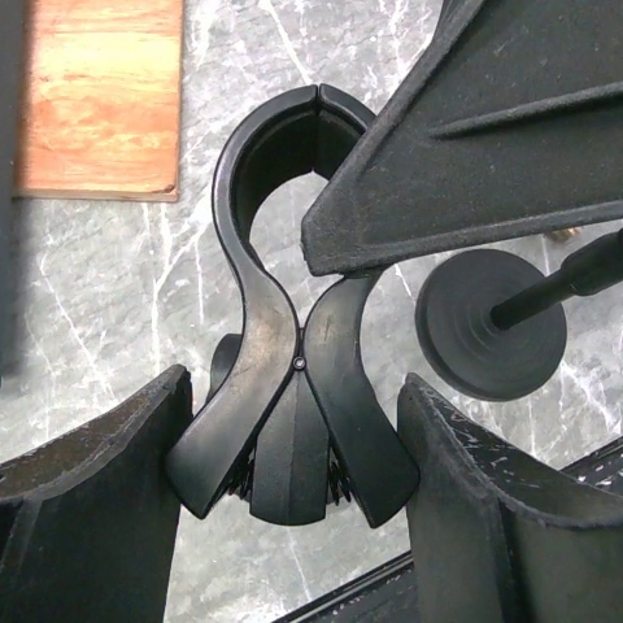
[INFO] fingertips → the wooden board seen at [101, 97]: 32.6cm
